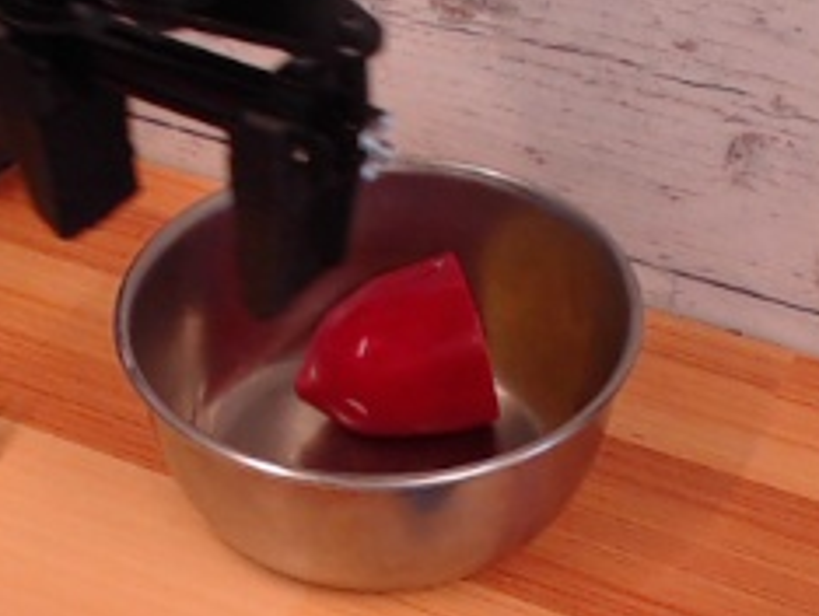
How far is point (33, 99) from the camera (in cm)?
43.7
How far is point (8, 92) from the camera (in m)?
0.438
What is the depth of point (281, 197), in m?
0.409
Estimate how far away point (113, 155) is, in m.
0.466
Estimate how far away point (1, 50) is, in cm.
43.1
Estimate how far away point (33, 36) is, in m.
0.431
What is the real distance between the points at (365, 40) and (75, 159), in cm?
9.1
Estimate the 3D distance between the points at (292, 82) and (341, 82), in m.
0.010
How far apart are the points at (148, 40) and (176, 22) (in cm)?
2.8
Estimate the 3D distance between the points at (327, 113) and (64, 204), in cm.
7.8
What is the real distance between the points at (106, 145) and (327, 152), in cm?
7.5
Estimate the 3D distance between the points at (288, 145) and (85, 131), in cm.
7.2
